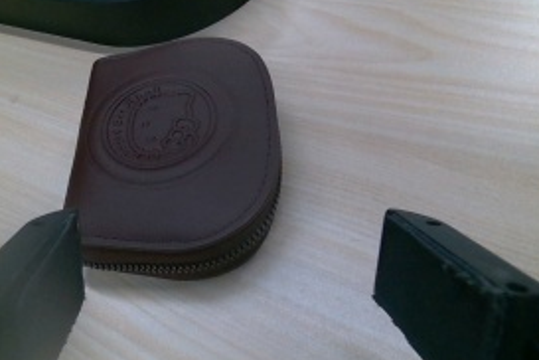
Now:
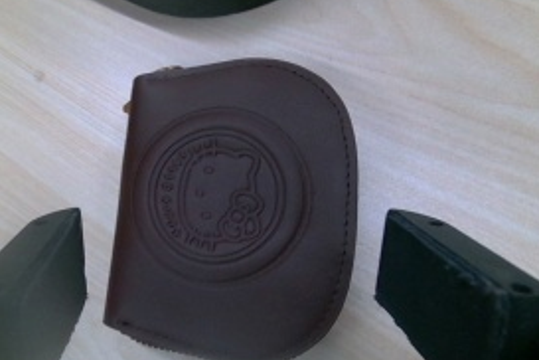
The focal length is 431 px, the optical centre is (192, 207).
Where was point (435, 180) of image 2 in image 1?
[344, 117]
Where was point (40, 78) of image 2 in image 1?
[15, 100]
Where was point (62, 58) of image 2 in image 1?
[35, 85]
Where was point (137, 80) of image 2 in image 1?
[95, 64]
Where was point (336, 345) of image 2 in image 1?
[282, 253]
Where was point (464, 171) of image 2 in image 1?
[366, 107]
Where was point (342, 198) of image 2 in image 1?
[264, 110]
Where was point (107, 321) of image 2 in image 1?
hidden
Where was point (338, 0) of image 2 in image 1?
[253, 22]
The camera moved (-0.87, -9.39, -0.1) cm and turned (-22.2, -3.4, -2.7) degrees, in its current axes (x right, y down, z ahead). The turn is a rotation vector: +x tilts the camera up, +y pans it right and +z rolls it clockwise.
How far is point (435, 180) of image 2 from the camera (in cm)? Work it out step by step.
In image 1: (344, 117)
Lens distortion: small
Without the rotation = (344, 117) rotated by (22.2, 3.4, 2.7) degrees = (414, -79)
Parallax in y = -79 − 180 = -259 px
Pixels from centre = -79 − 207 = -286 px
Depth = (focal length × move down − pixels from centre × move ahead) ÷ parallax = (431 × (-9.39) − (-286) × (-0.1)) ÷ (-259) = (-4047.09 − 28.6) ÷ (-259) = -4075.69 ÷ (-259) = 15.7 cm
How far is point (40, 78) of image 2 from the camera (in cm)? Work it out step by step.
In image 1: (15, 100)
Lens distortion: small
Without the rotation = (15, 100) rotated by (22.2, 3.4, 2.7) degrees = (23, -112)
Parallax in y = -112 − 78 = -190 px
Pixels from centre = -112 − 207 = -319 px
Depth = (focal length × move down − pixels from centre × move ahead) ÷ parallax = (431 × (-9.39) − (-319) × (-0.1)) ÷ (-190) = (-4047.09 − 31.9) ÷ (-190) = -4078.99 ÷ (-190) = 21.5 cm
